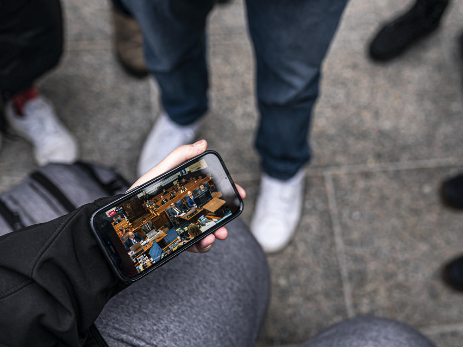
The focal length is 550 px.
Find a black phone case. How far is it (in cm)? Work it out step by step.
Location: (141, 189)
Opposite edges: (105, 255), (228, 172)
Size in the image = sqrt((228 - 105)^2 + (255 - 172)^2) = 148 px
Real size: about 14.2 cm
Distance from the camera = focal length * real size / size in the image = 550 * 14.2 / 148 = 52.8 cm
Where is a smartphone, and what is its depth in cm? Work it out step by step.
Location: (166, 216)
Opposite edges: (105, 253), (230, 177)
Size in the image = sqrt((230 - 105)^2 + (253 - 177)^2) = 146 px
Real size: about 14.4 cm
Distance from the camera = focal length * real size / size in the image = 550 * 14.4 / 146 = 54.2 cm
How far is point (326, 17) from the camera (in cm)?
59.0
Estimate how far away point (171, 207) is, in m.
0.55
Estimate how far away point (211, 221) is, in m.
0.56
